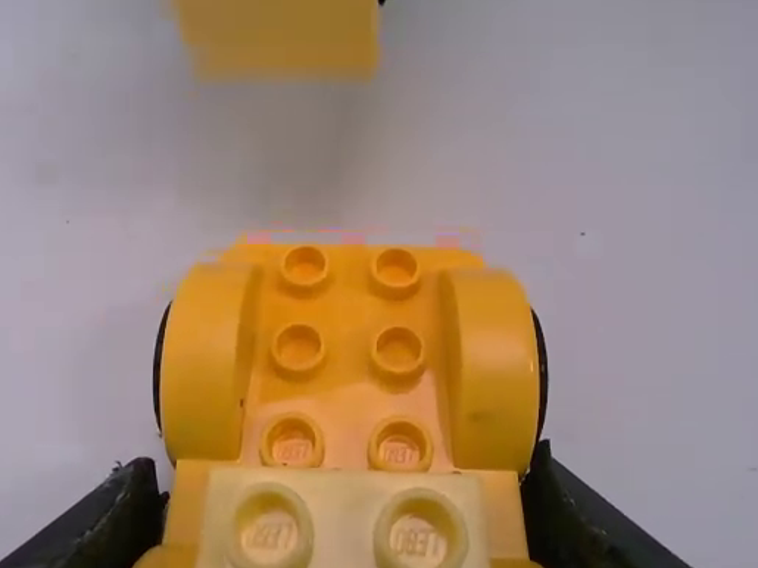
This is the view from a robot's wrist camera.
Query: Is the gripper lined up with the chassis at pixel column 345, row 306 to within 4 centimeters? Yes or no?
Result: yes
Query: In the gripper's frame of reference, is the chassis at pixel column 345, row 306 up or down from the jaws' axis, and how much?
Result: 2.5 centimeters up
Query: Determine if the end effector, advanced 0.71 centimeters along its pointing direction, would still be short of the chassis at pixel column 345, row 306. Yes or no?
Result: yes
